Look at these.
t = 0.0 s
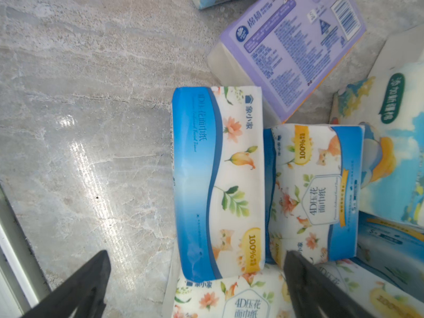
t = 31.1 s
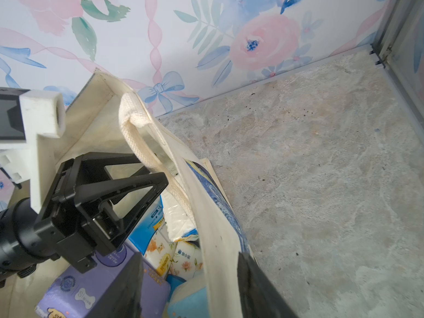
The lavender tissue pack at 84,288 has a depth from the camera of 20.2 cm.
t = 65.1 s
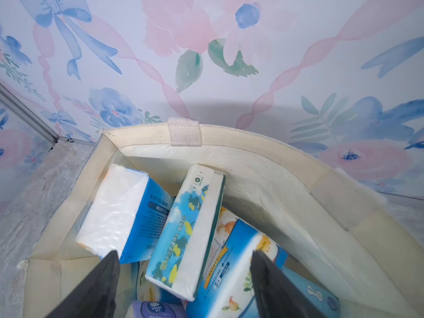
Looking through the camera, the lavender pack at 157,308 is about 21.8 cm away.
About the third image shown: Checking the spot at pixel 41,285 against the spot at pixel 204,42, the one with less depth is the spot at pixel 41,285.
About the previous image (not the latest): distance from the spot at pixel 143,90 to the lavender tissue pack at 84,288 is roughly 43.8 cm
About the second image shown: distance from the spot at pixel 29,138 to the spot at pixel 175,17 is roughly 34.5 cm
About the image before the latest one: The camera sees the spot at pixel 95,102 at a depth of 22.0 cm.
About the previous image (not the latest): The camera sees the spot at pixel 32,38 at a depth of 35.8 cm.
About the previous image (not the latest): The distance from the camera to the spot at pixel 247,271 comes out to 8.2 cm.
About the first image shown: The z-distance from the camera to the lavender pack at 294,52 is 18.0 cm.
